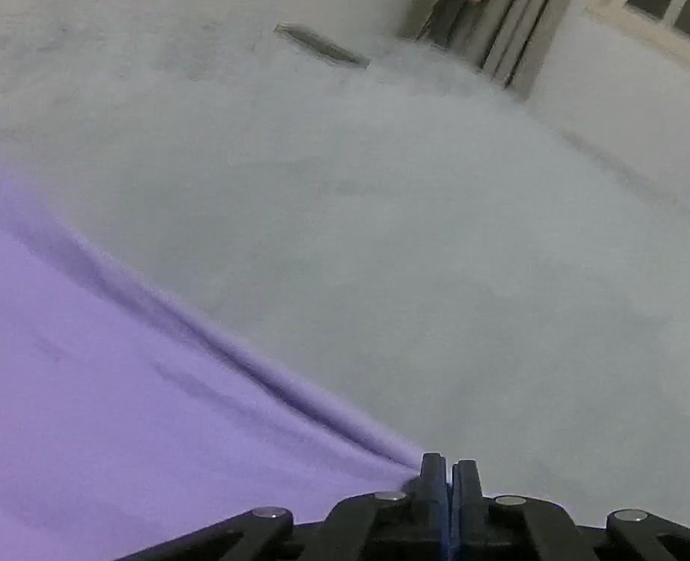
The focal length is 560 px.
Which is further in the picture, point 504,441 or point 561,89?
point 561,89

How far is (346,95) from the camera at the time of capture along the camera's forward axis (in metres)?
0.62

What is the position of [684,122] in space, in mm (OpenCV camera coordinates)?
(1338, -686, 1897)

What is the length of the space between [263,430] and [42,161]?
21.4 cm

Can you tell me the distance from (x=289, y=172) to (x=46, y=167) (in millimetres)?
159

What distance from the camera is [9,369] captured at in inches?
5.46

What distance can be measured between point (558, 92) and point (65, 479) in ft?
7.92

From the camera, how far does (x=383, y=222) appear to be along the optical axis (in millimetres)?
343

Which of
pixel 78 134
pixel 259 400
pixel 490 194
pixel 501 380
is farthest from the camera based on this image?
pixel 490 194

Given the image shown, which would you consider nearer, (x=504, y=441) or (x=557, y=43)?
(x=504, y=441)

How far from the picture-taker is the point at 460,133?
666 millimetres

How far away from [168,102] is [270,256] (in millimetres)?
216

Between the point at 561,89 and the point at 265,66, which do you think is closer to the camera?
the point at 265,66

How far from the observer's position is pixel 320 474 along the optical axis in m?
0.14

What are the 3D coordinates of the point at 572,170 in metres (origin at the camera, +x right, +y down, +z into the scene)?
(0.327, -0.168, 0.759)

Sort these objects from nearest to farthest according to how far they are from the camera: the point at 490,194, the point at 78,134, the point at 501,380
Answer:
the point at 501,380
the point at 78,134
the point at 490,194

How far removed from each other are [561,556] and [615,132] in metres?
2.36

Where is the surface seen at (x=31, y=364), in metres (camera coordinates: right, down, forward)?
(-0.089, 0.021, 0.138)

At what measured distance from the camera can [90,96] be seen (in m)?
0.36

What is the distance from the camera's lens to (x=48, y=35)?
0.46 meters

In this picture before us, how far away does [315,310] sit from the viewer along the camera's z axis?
0.24m

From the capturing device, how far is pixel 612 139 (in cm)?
207.3

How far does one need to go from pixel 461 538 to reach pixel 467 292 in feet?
0.73
